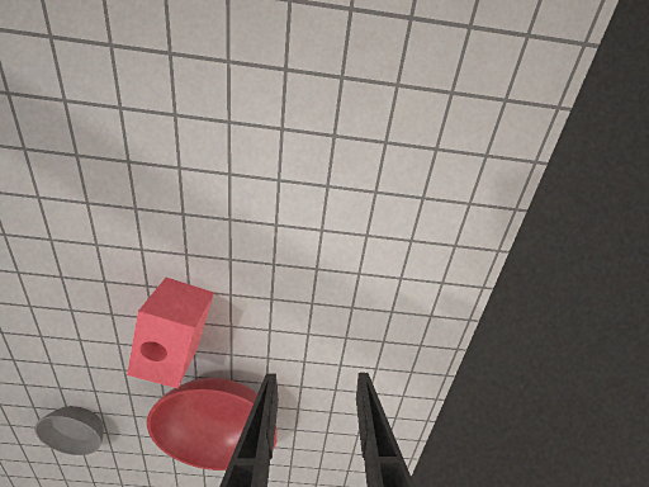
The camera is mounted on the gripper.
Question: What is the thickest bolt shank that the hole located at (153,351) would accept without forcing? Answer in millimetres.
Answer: 19 millimetres

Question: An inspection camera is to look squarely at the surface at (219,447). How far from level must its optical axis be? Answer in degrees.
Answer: 38 degrees

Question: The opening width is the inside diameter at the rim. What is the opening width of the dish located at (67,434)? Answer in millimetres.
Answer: 58 millimetres

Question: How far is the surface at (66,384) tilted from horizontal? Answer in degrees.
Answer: 0 degrees

